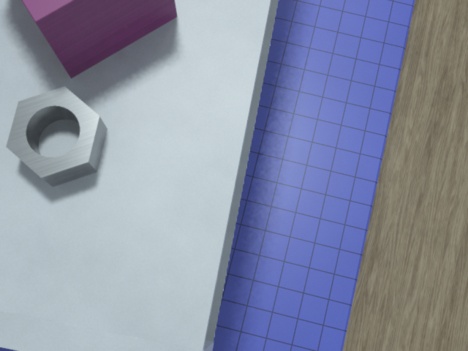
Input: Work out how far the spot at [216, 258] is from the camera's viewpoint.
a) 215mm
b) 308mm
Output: b
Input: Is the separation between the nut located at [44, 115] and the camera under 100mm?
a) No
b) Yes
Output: a
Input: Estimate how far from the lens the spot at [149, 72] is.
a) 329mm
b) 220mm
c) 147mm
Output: a
